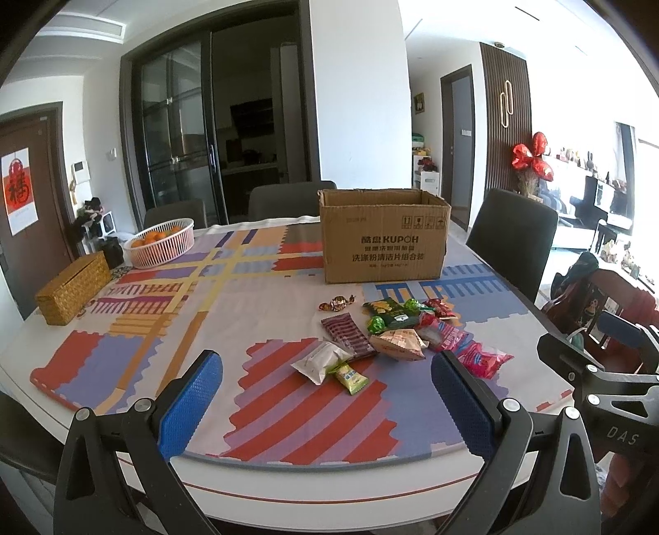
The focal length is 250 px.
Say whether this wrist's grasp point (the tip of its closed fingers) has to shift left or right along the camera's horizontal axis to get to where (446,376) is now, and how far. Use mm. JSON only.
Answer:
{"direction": "right", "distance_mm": 49}

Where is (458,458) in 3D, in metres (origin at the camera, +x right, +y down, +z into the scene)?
(0.131, 0.177, 0.178)

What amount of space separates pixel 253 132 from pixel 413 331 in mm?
3740

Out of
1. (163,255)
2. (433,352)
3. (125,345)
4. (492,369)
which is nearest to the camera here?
(492,369)

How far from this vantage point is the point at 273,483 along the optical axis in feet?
0.577

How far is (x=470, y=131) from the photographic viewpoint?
8.530 ft

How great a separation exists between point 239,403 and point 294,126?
5.620 feet

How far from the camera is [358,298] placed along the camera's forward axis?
1.424ft

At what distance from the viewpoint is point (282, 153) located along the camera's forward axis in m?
1.676

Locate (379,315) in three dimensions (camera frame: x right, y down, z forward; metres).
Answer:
(0.079, 0.053, 0.369)

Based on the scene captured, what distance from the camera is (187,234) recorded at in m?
0.675

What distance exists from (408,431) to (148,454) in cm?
24.4

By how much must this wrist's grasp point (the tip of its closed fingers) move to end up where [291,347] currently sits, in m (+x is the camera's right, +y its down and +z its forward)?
(-0.048, 0.060, 0.210)

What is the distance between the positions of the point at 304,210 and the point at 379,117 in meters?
0.911

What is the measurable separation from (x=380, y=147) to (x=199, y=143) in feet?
4.181

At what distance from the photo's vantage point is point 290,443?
216mm

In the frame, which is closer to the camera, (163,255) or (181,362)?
(181,362)

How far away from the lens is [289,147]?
62.98 inches

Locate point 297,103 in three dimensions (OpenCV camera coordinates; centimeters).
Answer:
(-18.8, -117.2, 137.9)

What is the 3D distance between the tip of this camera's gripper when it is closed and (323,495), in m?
0.162

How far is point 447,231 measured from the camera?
41.5cm

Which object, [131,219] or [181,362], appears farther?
[131,219]

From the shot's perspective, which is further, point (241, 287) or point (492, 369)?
point (241, 287)

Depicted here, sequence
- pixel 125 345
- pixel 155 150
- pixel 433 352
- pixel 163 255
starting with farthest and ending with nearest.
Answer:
pixel 155 150 > pixel 163 255 > pixel 125 345 > pixel 433 352

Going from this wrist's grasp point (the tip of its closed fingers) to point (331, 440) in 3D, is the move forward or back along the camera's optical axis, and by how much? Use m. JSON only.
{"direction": "forward", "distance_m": 0.086}

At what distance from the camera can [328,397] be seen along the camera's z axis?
0.878 ft

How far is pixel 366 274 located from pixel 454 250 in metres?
0.290
